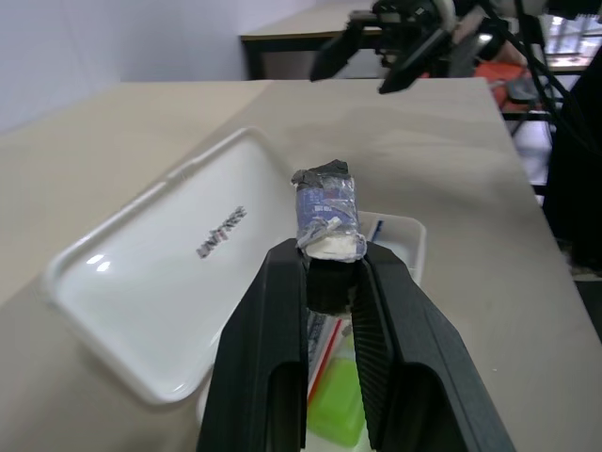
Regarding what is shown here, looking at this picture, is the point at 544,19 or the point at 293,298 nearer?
the point at 293,298

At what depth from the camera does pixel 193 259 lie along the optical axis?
0.214 m

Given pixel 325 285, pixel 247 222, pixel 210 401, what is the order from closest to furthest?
pixel 210 401 → pixel 325 285 → pixel 247 222

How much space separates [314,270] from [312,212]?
1.7 centimetres

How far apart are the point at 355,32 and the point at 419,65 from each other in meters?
0.062

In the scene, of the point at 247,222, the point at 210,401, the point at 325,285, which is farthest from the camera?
the point at 247,222

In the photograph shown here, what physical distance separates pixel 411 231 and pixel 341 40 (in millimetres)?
168

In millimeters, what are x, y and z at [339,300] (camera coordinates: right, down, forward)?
(9, 18, 89)

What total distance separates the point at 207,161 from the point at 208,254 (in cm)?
5.8

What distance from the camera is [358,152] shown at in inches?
17.56

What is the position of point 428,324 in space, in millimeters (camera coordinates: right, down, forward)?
(23, 17, 66)

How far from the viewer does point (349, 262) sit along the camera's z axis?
0.279ft

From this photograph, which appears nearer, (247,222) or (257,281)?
(257,281)

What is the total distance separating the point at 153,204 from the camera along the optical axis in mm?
202

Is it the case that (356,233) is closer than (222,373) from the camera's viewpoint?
No

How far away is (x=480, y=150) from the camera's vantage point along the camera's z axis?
434 mm

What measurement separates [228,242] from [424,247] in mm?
145

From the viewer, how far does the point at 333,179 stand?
11.0 centimetres

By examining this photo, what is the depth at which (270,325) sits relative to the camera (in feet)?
0.212

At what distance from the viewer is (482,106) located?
55.0cm

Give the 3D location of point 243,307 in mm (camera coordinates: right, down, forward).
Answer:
(-11, 15, 69)

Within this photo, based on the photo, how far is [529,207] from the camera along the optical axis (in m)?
0.333
